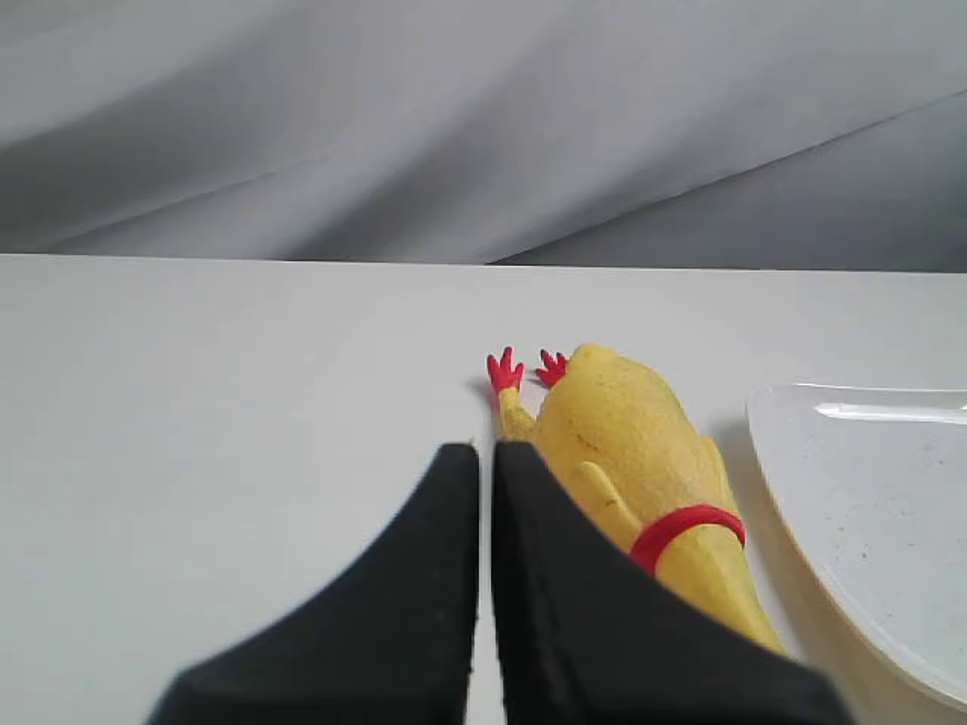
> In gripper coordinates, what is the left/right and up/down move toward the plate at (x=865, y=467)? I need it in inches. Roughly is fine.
right by 9 inches, down by 6 inches
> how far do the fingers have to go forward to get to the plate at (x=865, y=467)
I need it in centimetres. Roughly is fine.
~28 centimetres
